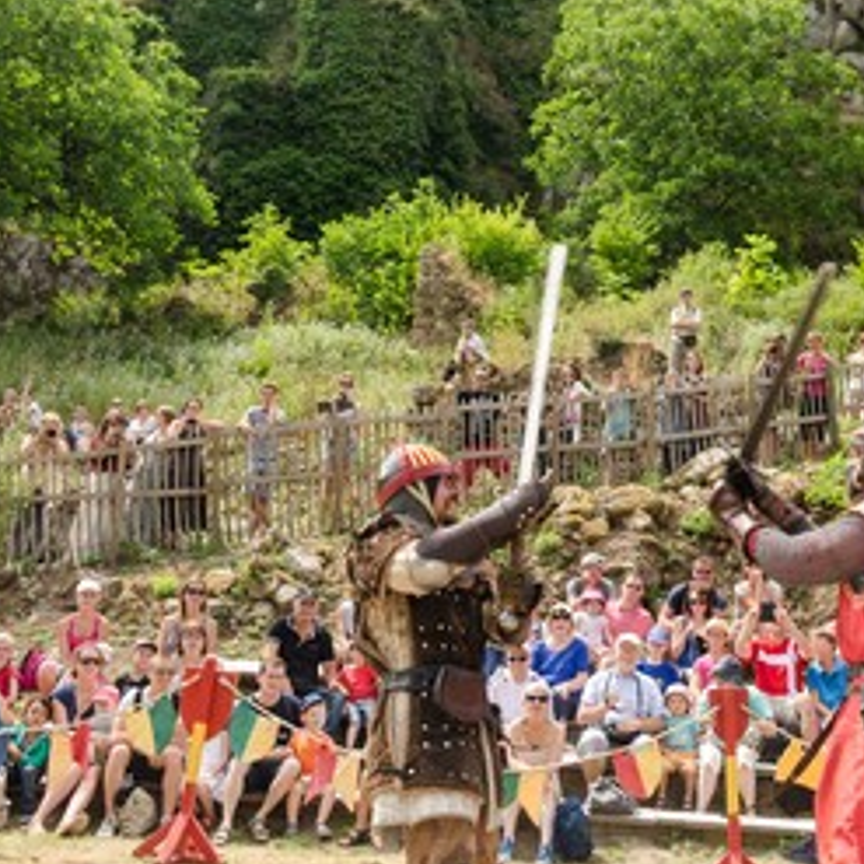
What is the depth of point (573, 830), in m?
9.172
